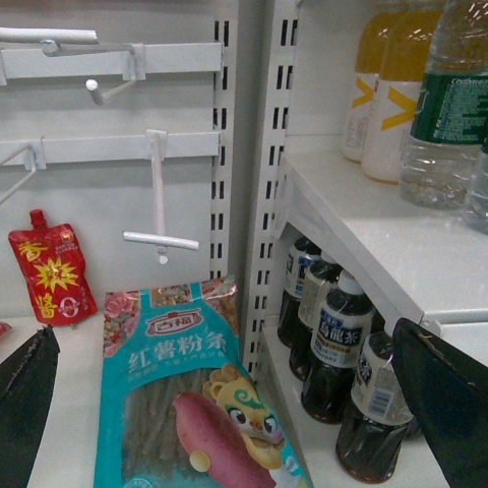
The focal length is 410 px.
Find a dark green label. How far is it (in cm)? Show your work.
Position in the image: (456, 102)
Endpoints: (453, 144), (458, 75)
Size in pixels = sqrt((458 - 453)^2 + (144 - 75)^2) = 69 px
True size: about 5.4 cm
Depth = focal length * true size / size in pixels = 410 * 5.4 / 69 = 32.1 cm
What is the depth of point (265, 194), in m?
0.573
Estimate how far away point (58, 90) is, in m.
0.470
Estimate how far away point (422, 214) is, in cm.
36.8
